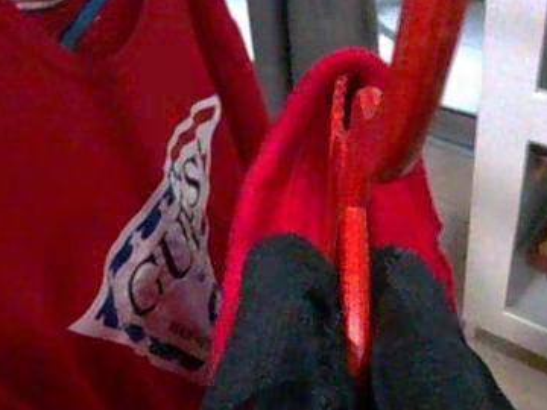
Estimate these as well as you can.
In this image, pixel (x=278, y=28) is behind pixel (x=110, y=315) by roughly 31.7 in.
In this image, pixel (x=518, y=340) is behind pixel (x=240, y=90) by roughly 17.9 in.
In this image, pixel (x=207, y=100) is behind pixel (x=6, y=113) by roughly 6.8 in.
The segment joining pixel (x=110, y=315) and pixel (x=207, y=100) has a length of 6.5 in.
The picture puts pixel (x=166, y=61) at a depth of 14.4 in.
